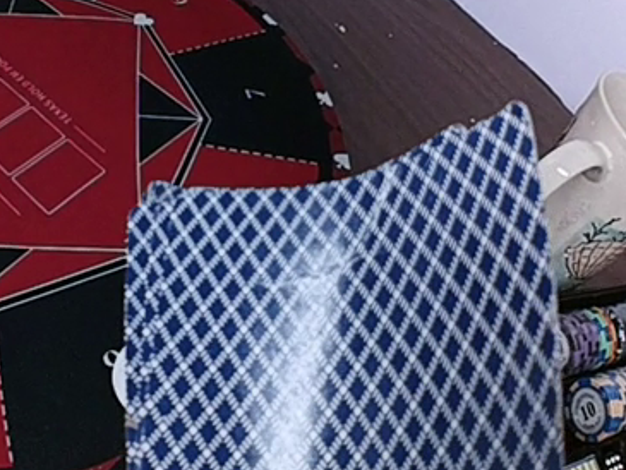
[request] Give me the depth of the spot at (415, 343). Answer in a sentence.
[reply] By my estimate, the spot at (415, 343) is 2.8 inches from the camera.
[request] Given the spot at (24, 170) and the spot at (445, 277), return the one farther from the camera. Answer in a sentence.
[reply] Of the spot at (24, 170) and the spot at (445, 277), the one farther from the camera is the spot at (24, 170).
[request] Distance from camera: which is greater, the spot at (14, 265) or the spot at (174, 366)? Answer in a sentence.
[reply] Measured from the camera, the farther of the spot at (14, 265) and the spot at (174, 366) is the spot at (14, 265).
